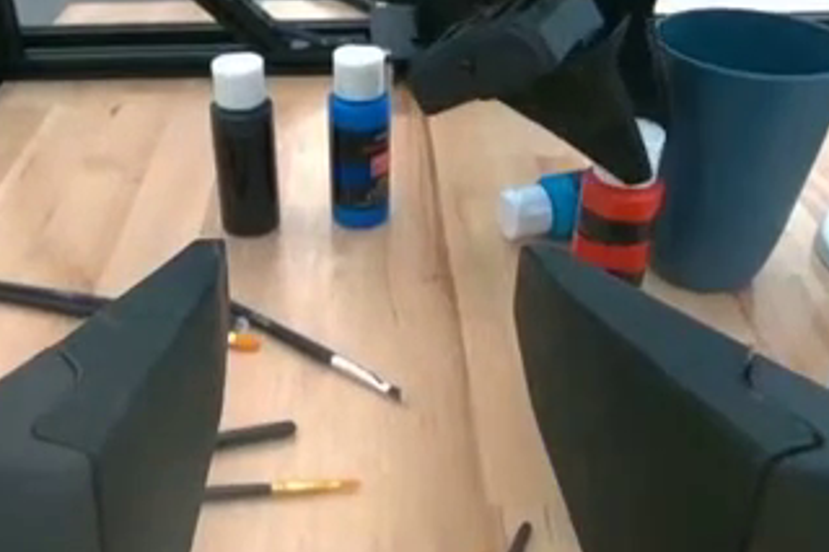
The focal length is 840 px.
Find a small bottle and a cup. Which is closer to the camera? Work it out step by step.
Small bottle: at (242, 110), depth ~ 43.5 cm
Cup: at (770, 99), depth ~ 34.3 cm
Compare the depths: 34.3 < 43.5
Closer: cup
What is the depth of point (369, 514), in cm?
31.3
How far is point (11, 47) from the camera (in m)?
0.665
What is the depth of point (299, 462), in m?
0.335
